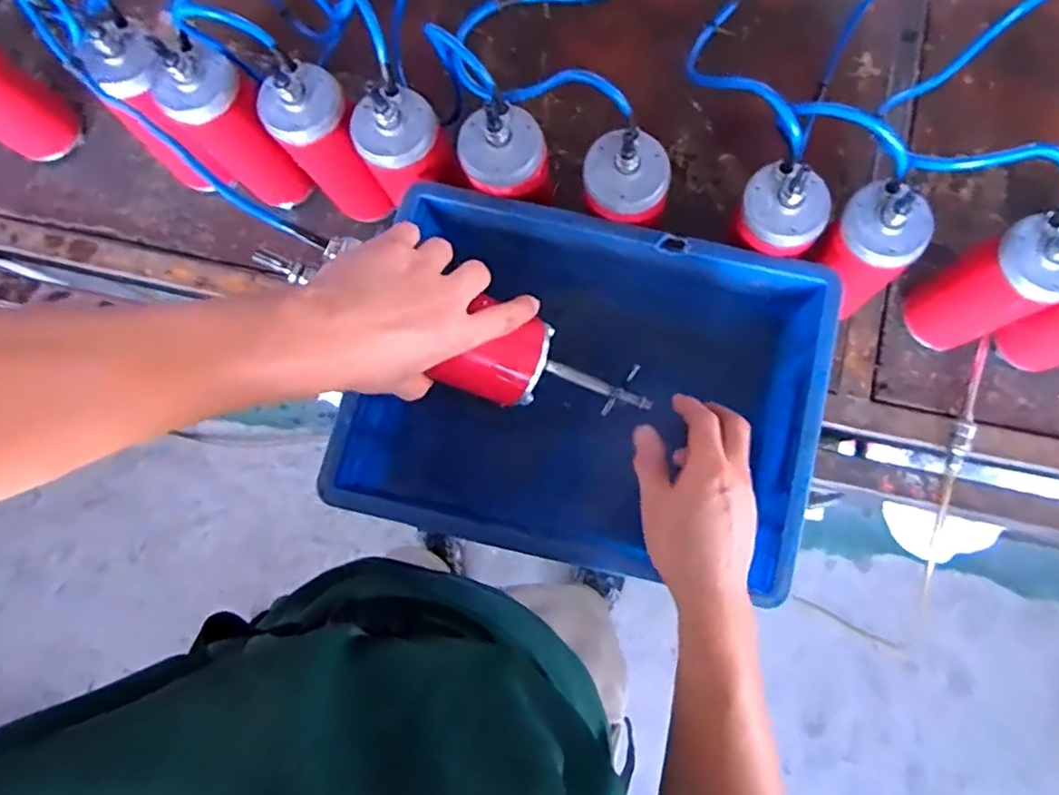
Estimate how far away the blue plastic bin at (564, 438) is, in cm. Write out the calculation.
Opposite edges: (340, 405), (805, 505)
Actual size ≈ 44.8 cm
Size in pixels = √((805 − 340)² + (505 − 405)²) = 476 px
Focal length ≈ 620 px
Depth = focal length × actual size ÷ size in pixels = 620 × 44.8 ÷ 476 = 58.4 cm
